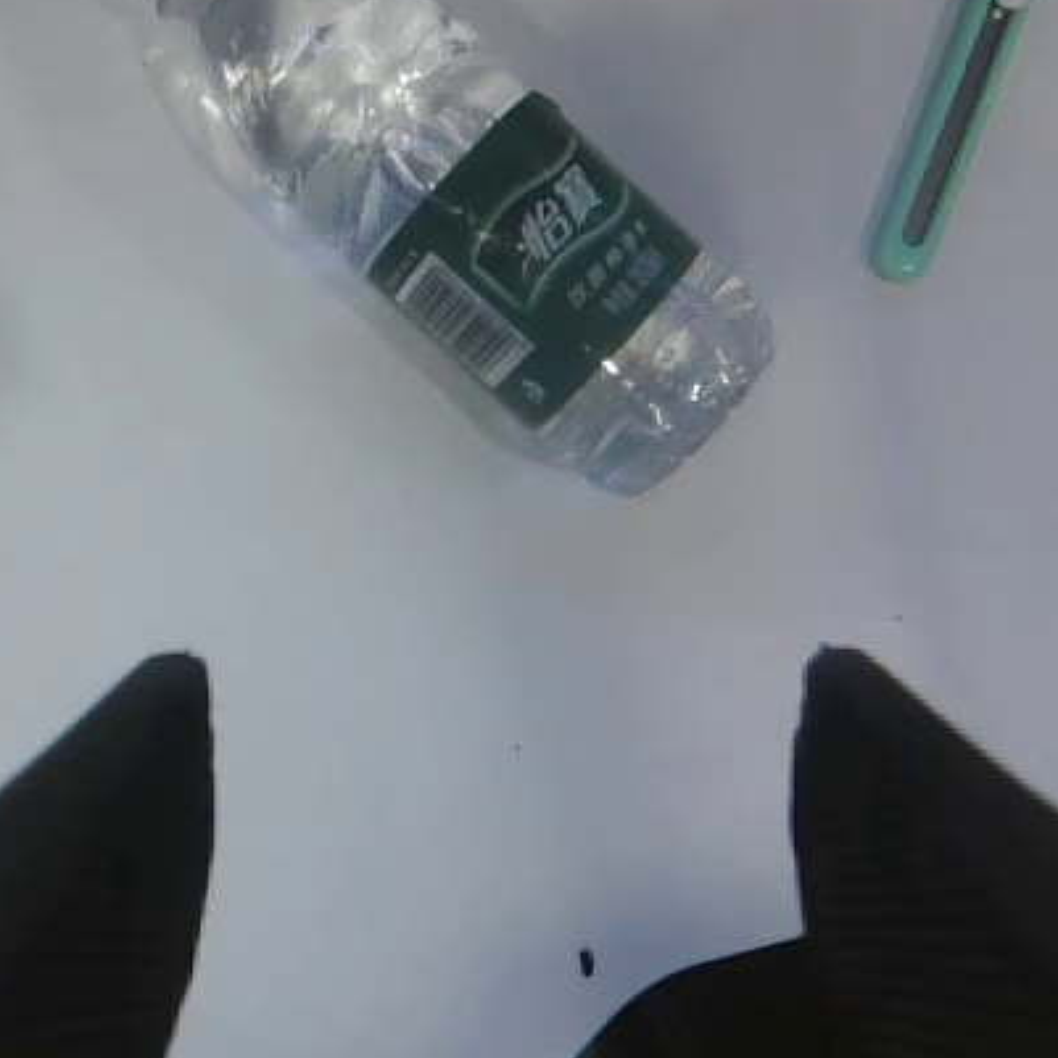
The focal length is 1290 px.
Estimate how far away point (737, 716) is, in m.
0.339
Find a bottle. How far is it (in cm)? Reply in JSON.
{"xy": [354, 114], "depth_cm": 28.7}
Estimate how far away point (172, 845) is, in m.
0.106
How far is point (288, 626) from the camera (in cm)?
32.5
